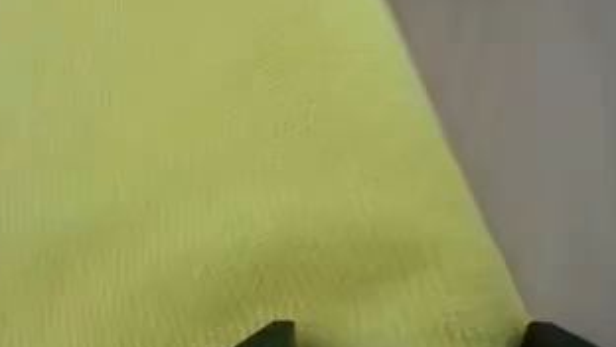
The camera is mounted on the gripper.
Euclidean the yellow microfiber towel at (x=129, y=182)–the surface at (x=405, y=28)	7.1 cm
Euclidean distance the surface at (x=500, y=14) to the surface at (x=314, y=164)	4.9 cm
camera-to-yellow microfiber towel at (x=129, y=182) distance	15.0 cm
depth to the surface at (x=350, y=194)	12.9 cm
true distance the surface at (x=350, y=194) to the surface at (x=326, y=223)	0.8 cm
